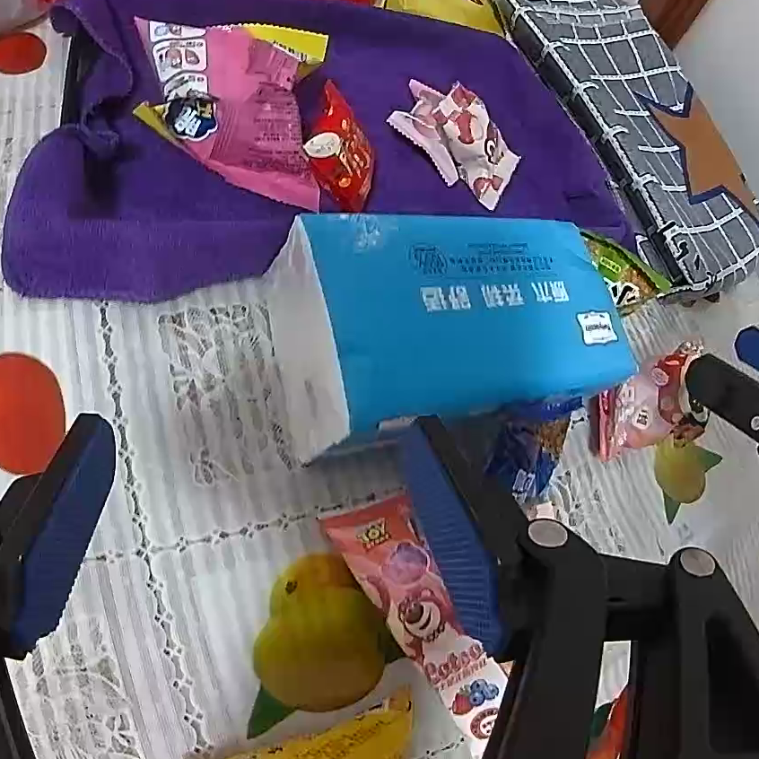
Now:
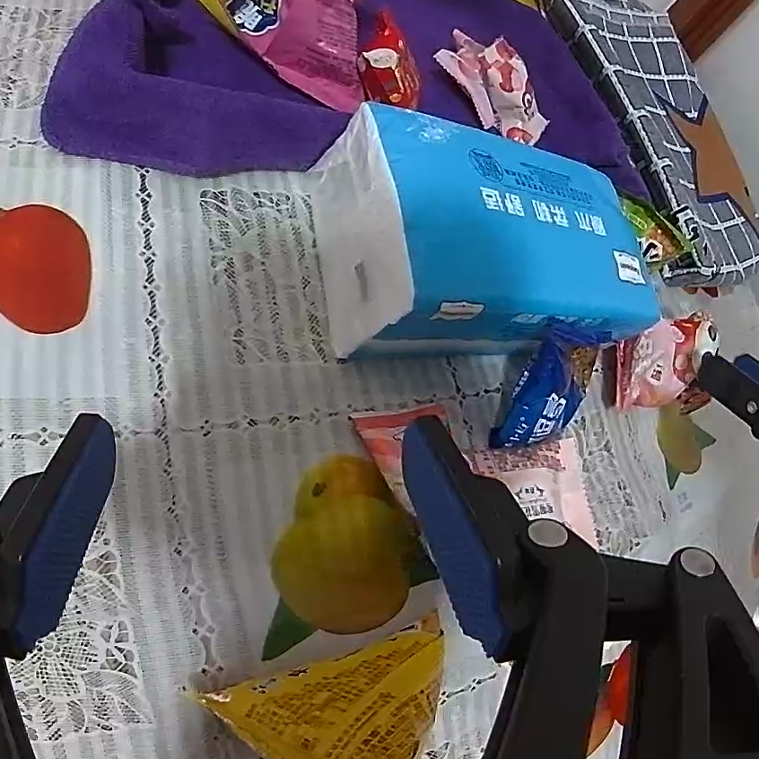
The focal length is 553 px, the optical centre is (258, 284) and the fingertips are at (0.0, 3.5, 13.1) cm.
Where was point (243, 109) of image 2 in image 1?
[183, 238]
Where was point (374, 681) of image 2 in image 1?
out of view
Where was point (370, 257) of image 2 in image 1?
[314, 377]
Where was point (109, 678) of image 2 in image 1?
out of view
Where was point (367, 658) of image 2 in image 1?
[334, 737]
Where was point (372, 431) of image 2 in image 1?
[339, 530]
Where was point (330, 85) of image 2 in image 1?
[281, 177]
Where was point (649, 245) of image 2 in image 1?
[624, 289]
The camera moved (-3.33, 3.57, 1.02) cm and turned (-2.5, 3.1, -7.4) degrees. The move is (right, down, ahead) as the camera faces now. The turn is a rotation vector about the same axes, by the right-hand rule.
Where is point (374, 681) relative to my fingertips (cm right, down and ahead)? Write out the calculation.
In image 1: out of view, so can't triangulate
Depth ≈ 12.0 cm
Right of the camera ≈ 3.2 cm
Down from the camera ≈ 10.9 cm
From the fingertips = (right, down, depth) − fingertips = (3.2, 10.9, 12.0) − (0.0, 3.5, 13.1) = (3.2, 7.4, -1.1) cm
Is that point where the fingertips would close? no
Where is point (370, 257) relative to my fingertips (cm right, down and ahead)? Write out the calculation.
In image 1: (314, 377)
Lens distortion: small
Without the rotation = (314, 377) rotated by (2.5, -3.1, 7.4) degrees = (273, 357)
Parallax in y = 357 − 257 = 100 px
Pixels from centre = 357 − 284 = 73 px
Depth = (focal length × move down − pixels from centre × move ahead) / parallax = (553 × 3.57 − 73 × 1.02) / 100 = (1974.21 − 74.46) / 100 = 1899.75 / 100 = 19.0 cm
Right of the camera = (x − centre x) × depth / focal length = (370 − 258) × 19.0 / 553 = 3.8 cm
Down from the camera = (y − centre y) × depth / focal length = (257 − 284) × 19.0 / 553 = -0.9 cm
From the fingertips = (right, down, depth) − fingertips = (3.8, -0.9, 19.0) − (0.0, 3.5, 13.1) = (3.8, -4.4, 5.9) cm
Is that point where the fingertips would close? no
